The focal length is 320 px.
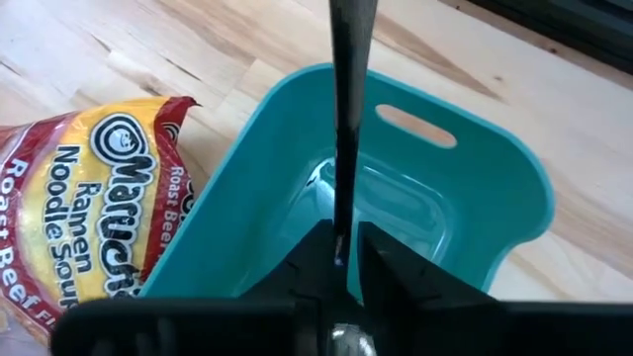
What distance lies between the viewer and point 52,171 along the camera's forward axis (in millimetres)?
128

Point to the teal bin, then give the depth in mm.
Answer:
(475,212), 141 mm

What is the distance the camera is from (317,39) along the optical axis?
192 millimetres

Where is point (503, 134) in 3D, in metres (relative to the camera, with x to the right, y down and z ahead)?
(0.063, -0.015, 0.107)

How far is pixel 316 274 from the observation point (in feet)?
0.223

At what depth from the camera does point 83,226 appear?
12.1 cm

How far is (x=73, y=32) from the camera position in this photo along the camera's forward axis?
21.2 cm

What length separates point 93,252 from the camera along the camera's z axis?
0.119 meters

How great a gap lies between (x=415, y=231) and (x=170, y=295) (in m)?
0.110

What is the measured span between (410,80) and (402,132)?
55mm

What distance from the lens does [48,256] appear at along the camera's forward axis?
12.1 centimetres

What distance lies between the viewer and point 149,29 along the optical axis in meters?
0.207

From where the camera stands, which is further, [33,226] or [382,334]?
[33,226]

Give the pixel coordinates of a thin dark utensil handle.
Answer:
(345, 110)

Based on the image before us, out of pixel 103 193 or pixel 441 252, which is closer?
pixel 103 193

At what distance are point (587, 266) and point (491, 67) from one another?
0.110 meters

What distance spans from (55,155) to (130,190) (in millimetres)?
33

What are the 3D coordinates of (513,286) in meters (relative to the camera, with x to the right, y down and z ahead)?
(0.093, 0.050, 0.150)

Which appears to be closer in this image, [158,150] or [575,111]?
[158,150]

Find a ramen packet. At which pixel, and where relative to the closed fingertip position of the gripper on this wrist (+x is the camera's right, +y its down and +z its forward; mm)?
(80,188), offset (-104, -15, 17)
